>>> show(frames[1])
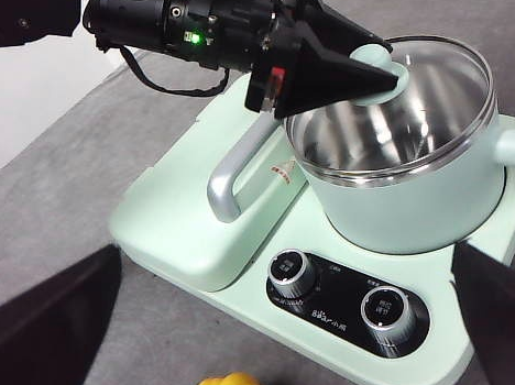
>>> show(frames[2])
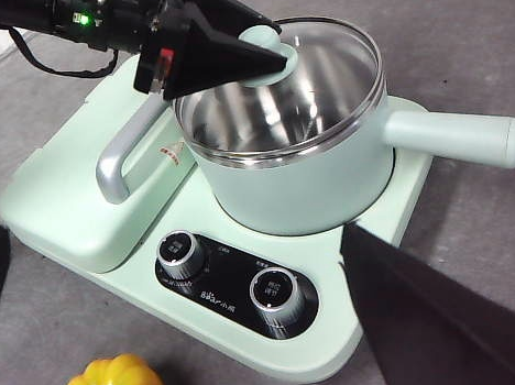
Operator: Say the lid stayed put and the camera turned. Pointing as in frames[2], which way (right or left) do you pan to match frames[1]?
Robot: left
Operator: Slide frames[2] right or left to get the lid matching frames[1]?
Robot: right
